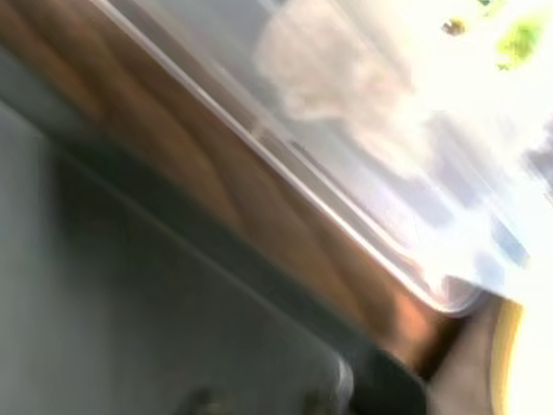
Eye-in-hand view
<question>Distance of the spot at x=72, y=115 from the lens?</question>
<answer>roughly 6.3 inches</answer>
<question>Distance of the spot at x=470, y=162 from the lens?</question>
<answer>roughly 9.1 inches</answer>
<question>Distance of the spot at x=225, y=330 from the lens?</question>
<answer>roughly 7.7 inches</answer>
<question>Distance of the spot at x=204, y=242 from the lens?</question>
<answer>roughly 7.3 inches</answer>
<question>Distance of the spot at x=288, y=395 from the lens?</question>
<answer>roughly 8.3 inches</answer>
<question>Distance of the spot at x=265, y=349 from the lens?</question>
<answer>roughly 8.0 inches</answer>
